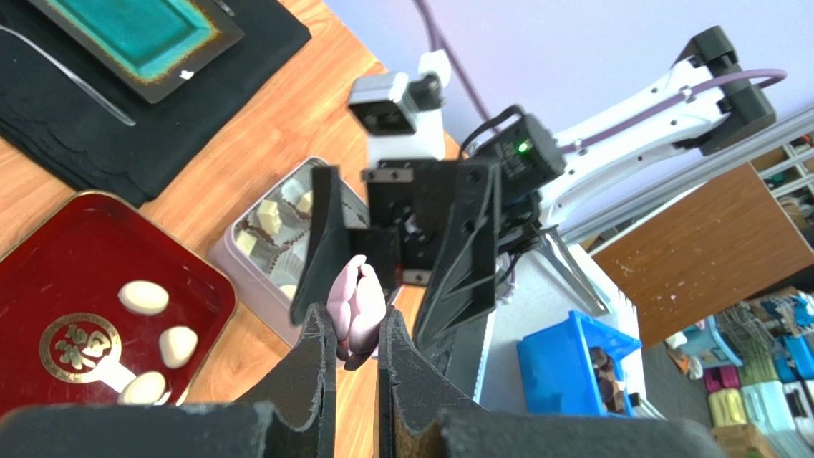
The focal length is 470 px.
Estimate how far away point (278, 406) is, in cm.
7.5
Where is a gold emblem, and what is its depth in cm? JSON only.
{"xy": [80, 339], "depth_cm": 35.9}
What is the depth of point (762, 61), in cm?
71.2
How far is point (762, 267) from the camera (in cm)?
226.2
